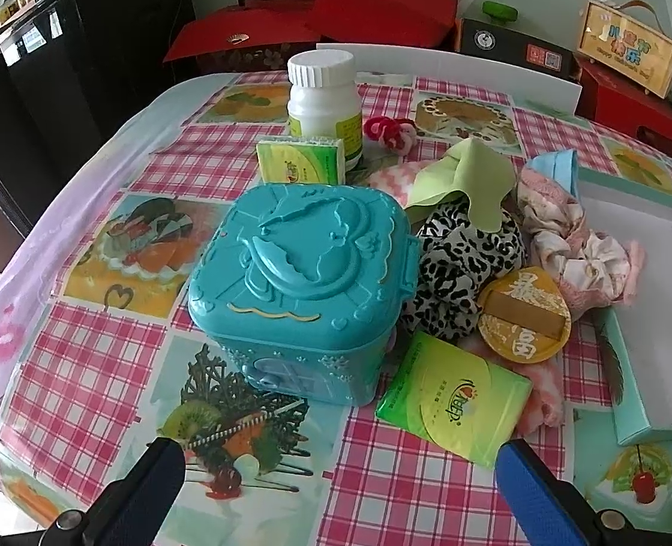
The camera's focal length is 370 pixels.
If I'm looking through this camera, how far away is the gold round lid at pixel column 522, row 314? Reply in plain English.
6.6 inches.
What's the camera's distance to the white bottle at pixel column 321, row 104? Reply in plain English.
The white bottle at pixel column 321, row 104 sits about 10.0 inches away.
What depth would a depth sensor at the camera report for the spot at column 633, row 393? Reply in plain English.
The camera is 5.5 inches from the spot at column 633, row 393.
